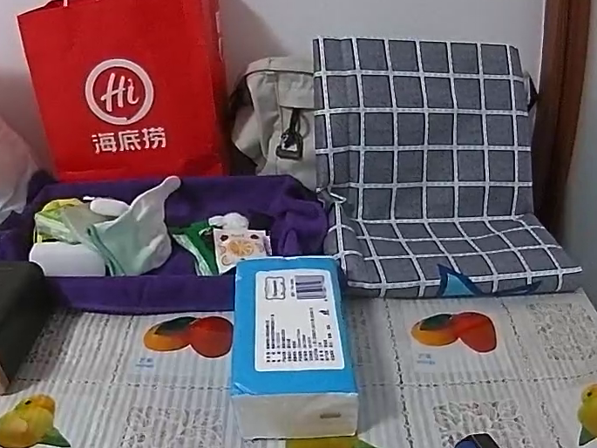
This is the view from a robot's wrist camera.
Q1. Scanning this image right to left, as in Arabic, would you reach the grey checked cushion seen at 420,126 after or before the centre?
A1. before

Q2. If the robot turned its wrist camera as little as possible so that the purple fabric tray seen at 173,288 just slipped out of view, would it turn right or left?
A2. right

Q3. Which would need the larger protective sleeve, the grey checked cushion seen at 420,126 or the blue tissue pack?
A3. the grey checked cushion

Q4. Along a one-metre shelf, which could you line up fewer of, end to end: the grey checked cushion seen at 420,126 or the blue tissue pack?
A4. the grey checked cushion

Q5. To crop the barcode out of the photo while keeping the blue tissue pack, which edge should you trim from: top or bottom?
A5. top

